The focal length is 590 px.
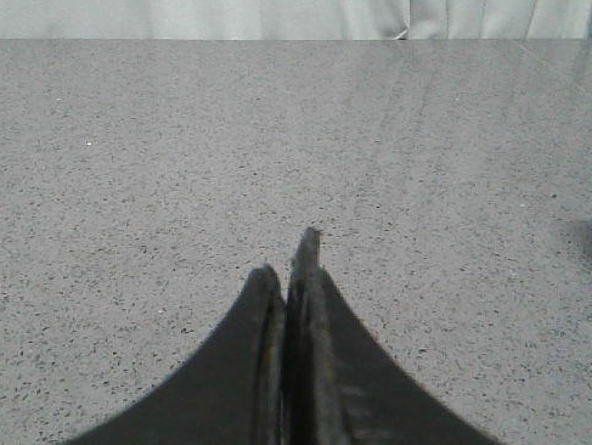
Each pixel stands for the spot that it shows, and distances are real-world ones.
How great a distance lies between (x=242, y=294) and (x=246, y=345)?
0.069 ft

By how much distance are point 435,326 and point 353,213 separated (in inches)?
4.77

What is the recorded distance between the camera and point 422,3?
2.551 feet

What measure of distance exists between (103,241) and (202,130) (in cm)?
17.7

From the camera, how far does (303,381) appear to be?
90 mm

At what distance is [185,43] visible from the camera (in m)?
0.75

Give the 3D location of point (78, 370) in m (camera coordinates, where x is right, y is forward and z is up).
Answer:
(-0.116, 0.327, -0.078)

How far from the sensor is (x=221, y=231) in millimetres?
430

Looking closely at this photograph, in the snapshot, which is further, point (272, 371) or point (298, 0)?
point (298, 0)

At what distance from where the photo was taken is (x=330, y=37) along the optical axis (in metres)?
0.79

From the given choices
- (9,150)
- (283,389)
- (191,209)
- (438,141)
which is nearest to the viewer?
(283,389)

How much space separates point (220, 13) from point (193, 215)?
1.322 feet

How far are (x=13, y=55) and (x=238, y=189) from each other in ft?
1.25

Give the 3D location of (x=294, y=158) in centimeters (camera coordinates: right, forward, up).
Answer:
(-0.1, 52.1, 5.6)

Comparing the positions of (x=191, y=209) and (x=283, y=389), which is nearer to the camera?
(x=283, y=389)

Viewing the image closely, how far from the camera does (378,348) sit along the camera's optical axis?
0.09 meters

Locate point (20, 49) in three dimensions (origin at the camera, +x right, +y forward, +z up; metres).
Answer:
(-0.327, 0.697, 0.205)

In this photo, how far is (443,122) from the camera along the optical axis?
0.60 meters

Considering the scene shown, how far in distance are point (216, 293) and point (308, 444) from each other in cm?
30.7

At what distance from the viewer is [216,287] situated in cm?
38.4

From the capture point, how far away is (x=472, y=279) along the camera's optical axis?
403 mm

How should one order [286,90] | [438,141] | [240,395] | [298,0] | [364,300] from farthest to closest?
[298,0]
[286,90]
[438,141]
[364,300]
[240,395]

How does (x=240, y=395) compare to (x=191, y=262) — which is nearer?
(x=240, y=395)
